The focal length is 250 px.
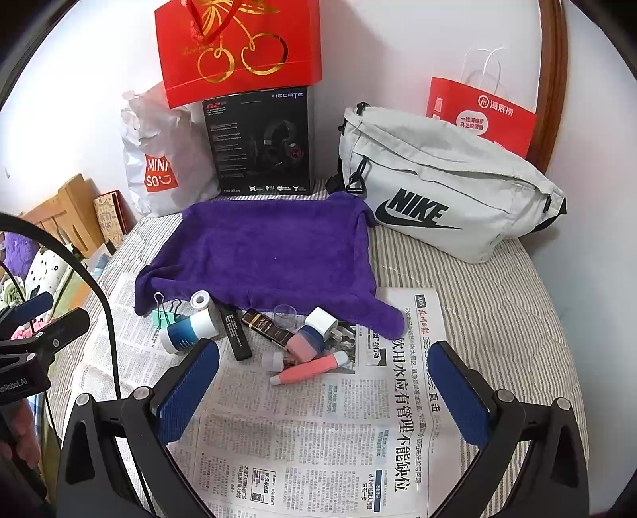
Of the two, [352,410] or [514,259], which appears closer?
[352,410]

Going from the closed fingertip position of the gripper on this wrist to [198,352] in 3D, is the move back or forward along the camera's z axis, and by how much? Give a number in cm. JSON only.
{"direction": "back", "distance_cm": 4.0}

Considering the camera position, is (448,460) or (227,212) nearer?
(448,460)

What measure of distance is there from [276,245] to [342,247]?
0.107 metres

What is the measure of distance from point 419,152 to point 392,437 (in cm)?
39.8

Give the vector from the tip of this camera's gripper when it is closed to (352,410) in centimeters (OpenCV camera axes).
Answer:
(2.8, 10.6, 9.1)

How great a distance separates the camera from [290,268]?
0.357 meters

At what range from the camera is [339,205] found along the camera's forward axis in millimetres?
415

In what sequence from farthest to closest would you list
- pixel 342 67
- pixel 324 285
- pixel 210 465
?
1. pixel 342 67
2. pixel 324 285
3. pixel 210 465

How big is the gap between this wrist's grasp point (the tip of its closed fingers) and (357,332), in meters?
0.170

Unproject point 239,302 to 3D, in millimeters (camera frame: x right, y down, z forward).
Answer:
(-108, 40, 302)

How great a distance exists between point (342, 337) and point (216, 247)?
262mm

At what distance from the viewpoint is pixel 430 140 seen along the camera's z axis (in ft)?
1.088

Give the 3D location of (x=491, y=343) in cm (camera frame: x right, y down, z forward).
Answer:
(22.9, 9.9, 26.7)

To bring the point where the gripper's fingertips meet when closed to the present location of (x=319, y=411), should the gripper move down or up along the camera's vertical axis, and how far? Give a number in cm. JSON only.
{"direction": "down", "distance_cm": 10.6}

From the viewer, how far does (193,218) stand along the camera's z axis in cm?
41.8

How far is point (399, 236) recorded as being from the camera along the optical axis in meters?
0.412

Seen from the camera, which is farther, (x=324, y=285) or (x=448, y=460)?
(x=324, y=285)

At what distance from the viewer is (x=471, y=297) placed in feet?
1.045

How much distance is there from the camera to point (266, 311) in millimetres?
310

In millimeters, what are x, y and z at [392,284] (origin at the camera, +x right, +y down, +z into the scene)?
(99, 20, 340)

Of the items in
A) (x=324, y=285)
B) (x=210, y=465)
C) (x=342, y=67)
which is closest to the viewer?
(x=210, y=465)

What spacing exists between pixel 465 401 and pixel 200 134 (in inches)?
22.74

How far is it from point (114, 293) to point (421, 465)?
521 millimetres

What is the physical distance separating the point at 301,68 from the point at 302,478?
0.547m

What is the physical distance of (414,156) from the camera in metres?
0.347

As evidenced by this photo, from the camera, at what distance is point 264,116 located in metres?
0.379
